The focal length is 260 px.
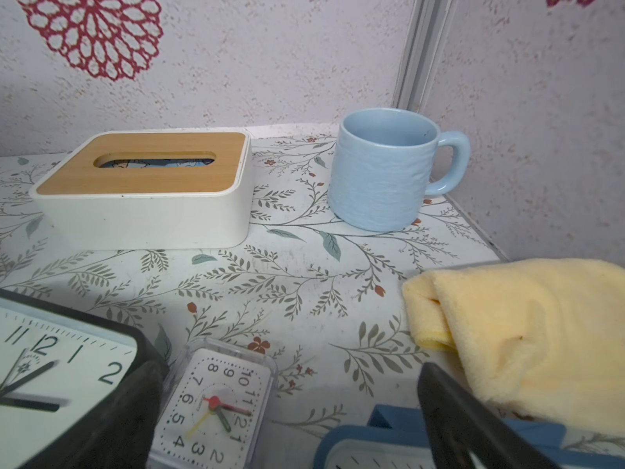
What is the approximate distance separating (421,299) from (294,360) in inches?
4.04

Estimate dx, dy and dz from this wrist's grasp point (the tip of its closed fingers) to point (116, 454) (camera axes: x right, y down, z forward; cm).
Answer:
(-4.9, 1.1, -2.3)

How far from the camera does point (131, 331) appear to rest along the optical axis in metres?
0.146

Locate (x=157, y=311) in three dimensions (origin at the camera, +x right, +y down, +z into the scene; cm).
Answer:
(-12.4, 5.7, 20.0)

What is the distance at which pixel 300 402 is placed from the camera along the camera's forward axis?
166 mm

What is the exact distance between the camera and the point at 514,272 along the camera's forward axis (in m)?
0.192

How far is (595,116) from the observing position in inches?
9.54

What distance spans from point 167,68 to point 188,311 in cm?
36.1

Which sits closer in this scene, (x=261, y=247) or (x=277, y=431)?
(x=277, y=431)

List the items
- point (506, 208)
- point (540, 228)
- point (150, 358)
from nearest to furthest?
1. point (150, 358)
2. point (540, 228)
3. point (506, 208)

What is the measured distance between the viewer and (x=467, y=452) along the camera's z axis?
8.4cm

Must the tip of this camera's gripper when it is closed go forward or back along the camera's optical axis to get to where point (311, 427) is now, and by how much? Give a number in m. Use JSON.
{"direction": "forward", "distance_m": 0.062}

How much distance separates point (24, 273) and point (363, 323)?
30.2cm

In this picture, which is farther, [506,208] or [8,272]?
[506,208]

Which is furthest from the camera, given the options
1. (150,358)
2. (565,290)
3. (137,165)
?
(137,165)

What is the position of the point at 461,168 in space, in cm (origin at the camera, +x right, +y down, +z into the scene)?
(15.0, -6.3, 28.1)

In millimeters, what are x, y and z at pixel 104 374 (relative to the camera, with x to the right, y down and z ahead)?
(-118, 74, 139)

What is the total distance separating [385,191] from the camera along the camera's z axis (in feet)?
0.812

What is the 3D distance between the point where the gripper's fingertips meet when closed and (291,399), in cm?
8.7

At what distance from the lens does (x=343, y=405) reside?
16.7 centimetres

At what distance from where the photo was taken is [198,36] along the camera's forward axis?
0.361m

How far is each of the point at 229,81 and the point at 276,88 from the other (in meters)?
0.077

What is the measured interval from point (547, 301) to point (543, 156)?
0.175m

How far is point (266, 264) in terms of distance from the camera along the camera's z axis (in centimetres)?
24.1

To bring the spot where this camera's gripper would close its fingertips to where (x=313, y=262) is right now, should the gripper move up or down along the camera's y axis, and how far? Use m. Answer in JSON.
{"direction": "up", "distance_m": 0.025}

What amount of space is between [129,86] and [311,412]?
0.474 m

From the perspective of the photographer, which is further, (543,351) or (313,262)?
(313,262)
